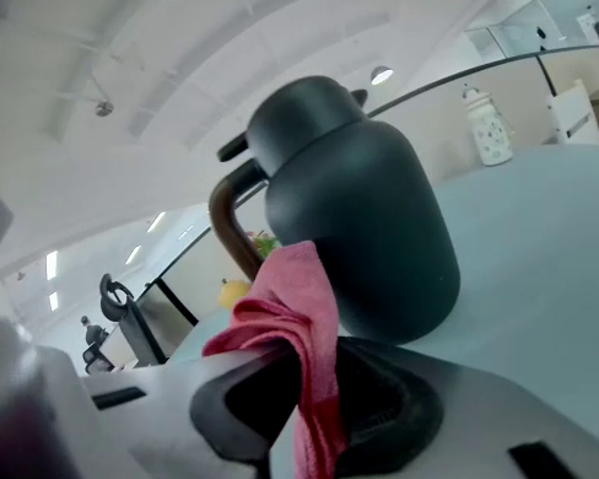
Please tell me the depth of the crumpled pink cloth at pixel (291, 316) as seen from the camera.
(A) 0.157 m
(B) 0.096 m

B

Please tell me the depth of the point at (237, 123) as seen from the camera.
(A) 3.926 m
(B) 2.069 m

A

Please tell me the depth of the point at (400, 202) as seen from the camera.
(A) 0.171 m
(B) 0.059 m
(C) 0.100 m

C

